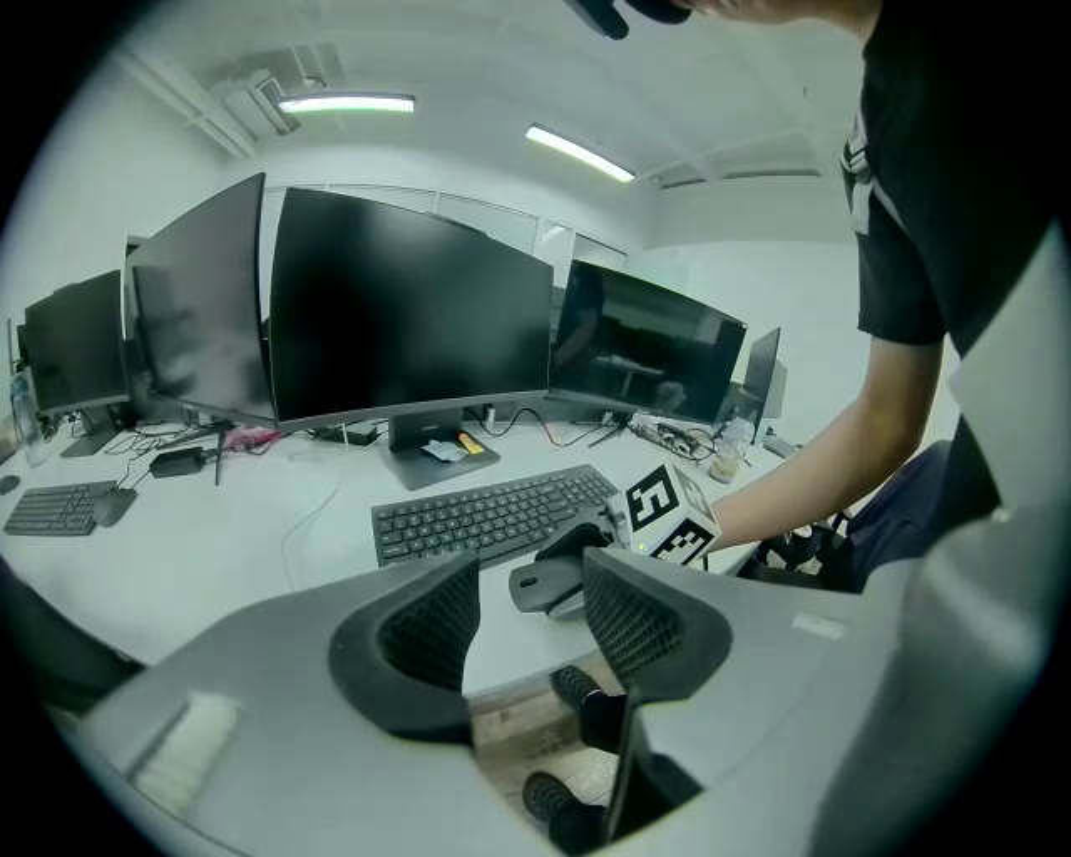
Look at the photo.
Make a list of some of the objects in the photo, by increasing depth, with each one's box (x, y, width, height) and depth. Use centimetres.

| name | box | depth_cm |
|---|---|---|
| black computer mouse | [509, 556, 73, 58] | 25.2 |
| black keyboard | [372, 465, 245, 102] | 34.5 |
| black computer monitor | [269, 189, 283, 298] | 34.7 |
| clear plastic bottle | [710, 417, 45, 67] | 58.5 |
| black computer monitor | [551, 261, 195, 162] | 63.8 |
| black computer monitor | [736, 328, 45, 112] | 70.1 |

